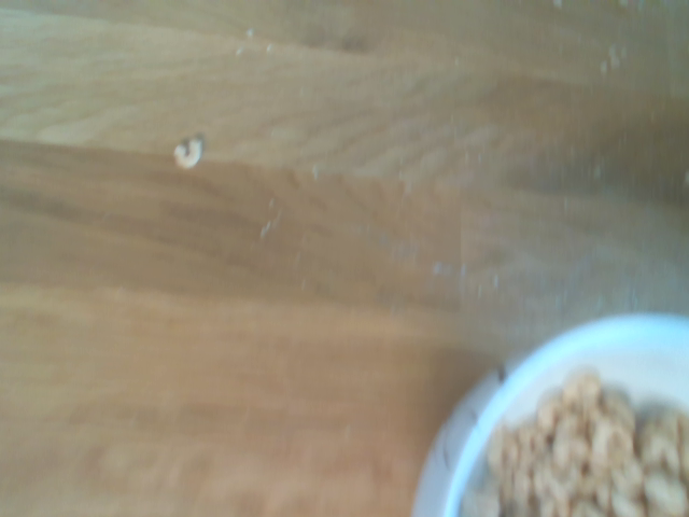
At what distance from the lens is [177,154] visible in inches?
9.35

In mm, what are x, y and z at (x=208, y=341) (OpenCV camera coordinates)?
(-48, 31, 226)

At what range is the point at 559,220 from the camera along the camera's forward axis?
26.3cm

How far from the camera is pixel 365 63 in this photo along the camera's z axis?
260 mm

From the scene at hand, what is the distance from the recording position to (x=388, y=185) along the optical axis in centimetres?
25.1

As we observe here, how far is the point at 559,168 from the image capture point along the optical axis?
0.268 metres

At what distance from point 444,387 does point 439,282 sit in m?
0.039

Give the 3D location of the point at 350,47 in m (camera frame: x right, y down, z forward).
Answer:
(0.002, -0.082, 0.261)

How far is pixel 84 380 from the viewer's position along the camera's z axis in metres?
0.215

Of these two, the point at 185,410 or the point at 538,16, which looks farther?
the point at 538,16

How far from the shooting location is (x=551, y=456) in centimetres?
21.8

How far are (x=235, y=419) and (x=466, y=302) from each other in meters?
0.095

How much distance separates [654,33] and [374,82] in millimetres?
132

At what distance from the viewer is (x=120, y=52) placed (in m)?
0.242

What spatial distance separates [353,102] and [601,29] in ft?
0.387

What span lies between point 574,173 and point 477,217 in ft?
0.155

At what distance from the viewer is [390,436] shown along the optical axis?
0.232m

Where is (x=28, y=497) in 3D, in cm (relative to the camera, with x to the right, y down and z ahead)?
(-9.9, 7.6, 20.5)

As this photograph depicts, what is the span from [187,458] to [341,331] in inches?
2.63
